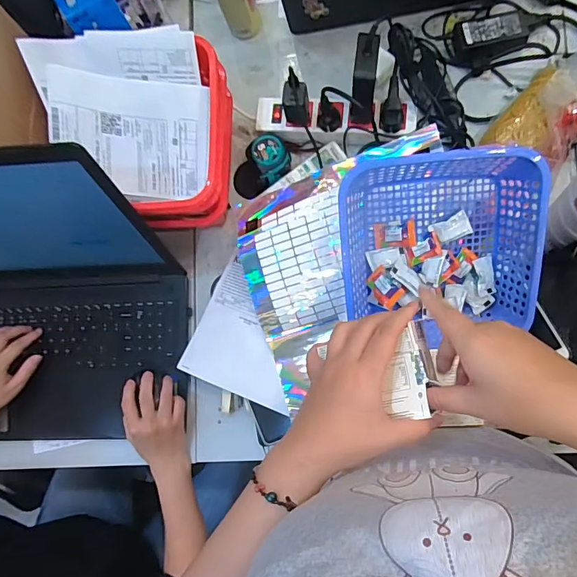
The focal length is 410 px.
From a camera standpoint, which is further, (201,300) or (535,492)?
(201,300)

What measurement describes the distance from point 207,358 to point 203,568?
361 mm

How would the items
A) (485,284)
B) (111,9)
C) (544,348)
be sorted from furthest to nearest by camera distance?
(111,9), (485,284), (544,348)

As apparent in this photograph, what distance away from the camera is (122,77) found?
2.121 ft

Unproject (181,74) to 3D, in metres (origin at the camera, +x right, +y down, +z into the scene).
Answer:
(-0.136, -0.280, 0.627)

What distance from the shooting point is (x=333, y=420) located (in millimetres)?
309

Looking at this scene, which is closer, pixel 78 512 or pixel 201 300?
pixel 201 300

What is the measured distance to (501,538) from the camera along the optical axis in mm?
181

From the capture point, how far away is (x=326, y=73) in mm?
737

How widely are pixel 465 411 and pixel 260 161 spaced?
1.674 ft

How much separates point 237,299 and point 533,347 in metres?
0.458

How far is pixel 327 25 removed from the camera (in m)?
0.738

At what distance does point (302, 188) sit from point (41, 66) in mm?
362

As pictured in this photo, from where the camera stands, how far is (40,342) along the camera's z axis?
71.6cm

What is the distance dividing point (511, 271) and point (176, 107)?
19.83 inches

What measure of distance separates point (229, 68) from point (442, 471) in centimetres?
74.4

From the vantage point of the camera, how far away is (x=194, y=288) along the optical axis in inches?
27.53

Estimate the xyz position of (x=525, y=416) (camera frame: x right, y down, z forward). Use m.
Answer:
(0.166, 0.089, 0.259)

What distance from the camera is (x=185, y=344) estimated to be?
0.672 m

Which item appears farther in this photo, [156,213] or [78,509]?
[78,509]

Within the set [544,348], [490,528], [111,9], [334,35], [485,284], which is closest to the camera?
[490,528]

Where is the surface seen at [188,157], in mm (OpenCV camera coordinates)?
(-135, -179, 644)

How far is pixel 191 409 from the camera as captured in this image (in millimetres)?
651
